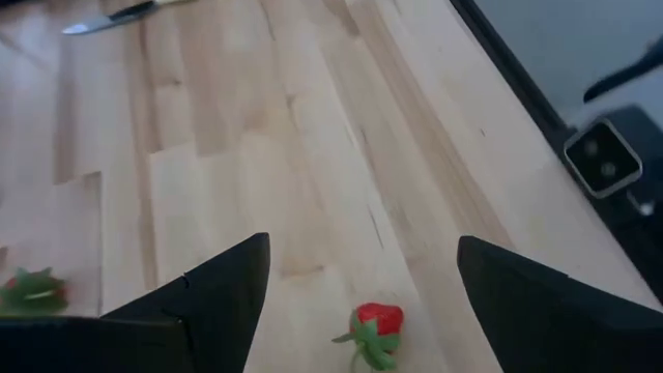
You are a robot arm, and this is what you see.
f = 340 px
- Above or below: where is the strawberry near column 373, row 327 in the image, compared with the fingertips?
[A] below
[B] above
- [A] below
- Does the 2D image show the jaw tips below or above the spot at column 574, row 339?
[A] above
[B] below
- [A] above
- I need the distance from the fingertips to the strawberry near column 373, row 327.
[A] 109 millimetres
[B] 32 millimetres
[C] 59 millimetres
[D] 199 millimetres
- [A] 109 millimetres
